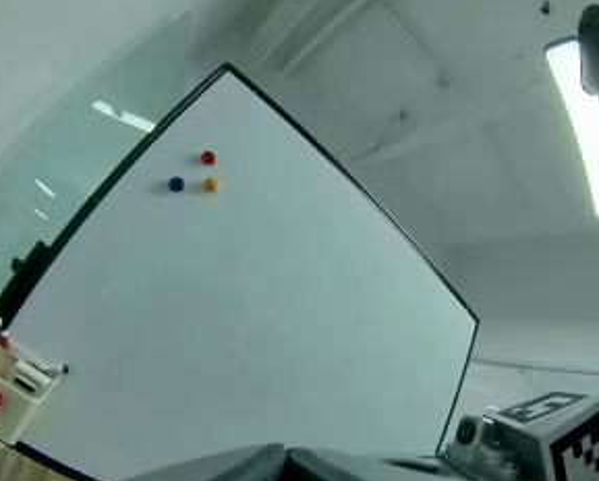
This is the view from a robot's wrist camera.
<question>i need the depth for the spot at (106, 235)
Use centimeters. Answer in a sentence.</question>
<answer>In this image, the depth of the spot at (106, 235) is roughly 48.3 centimeters.</answer>
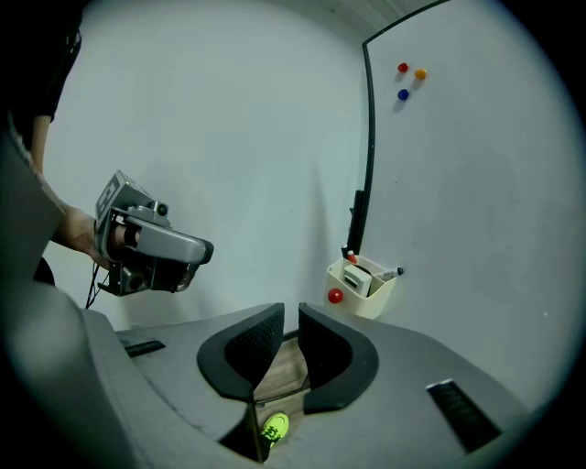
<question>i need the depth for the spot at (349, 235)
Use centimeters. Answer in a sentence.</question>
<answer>In this image, the depth of the spot at (349, 235) is roughly 34.6 centimeters.</answer>
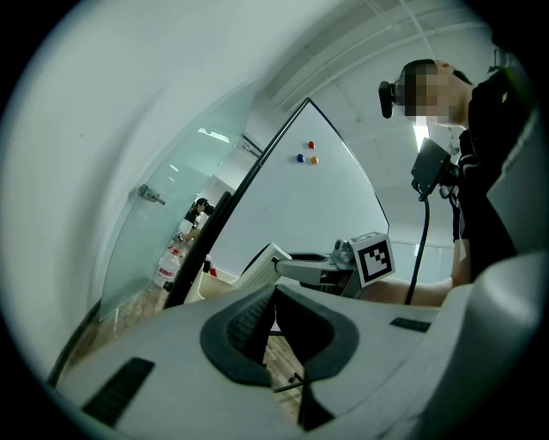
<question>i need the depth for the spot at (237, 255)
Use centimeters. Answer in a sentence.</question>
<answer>In this image, the depth of the spot at (237, 255) is roughly 29.5 centimeters.</answer>
